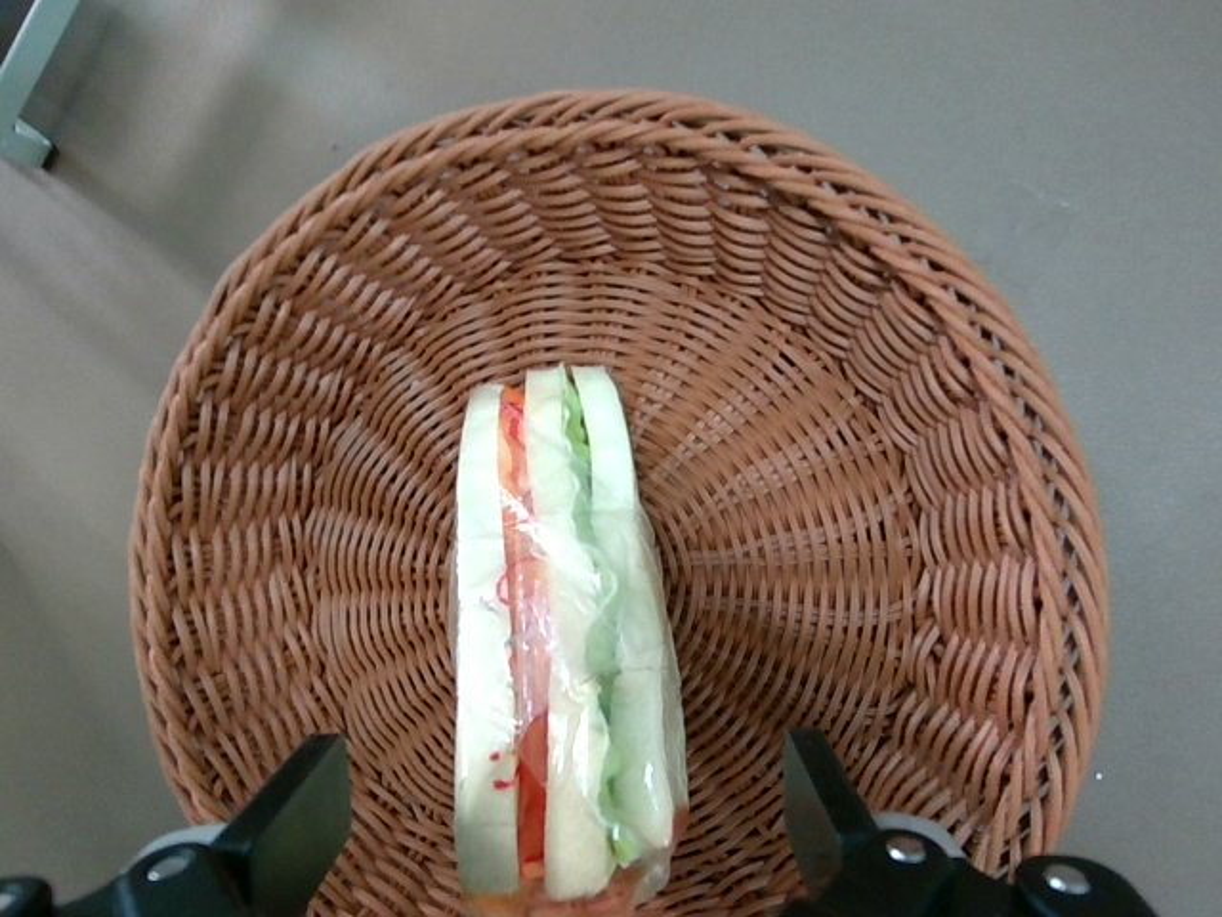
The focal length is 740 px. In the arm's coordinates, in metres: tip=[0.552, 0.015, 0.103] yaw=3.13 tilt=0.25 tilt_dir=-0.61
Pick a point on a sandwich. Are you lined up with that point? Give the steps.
Sandwich: at (564, 652)
Going straight down, the gripper lands at: (561, 706)
Error right in the picture ≈ -0.001 m
Error up in the picture ≈ 0.010 m
Picture right, in the arm's axes = (cos(yaw), sin(yaw)) = (cos(3.13), sin(3.13)) = (-1.000, 0.012)
Picture up, in the arm's axes = (-sin(yaw), cos(yaw)) = (-0.012, -1.000)
Move = error right × picture right + error up × picture up = -0.001 × (-1.000, 0.012) + 0.010 × (-0.012, -1.000) = (0.001, -0.010) m
Goal = tip + move = (0.552, 0.015) + (0.001, -0.010) = (0.553, 0.005) m
Distance to move = √(0.001² + (-0.010)²) = 0.010 m
Lined up (within 0.02 m)? 0.010 < 0.02, so yes
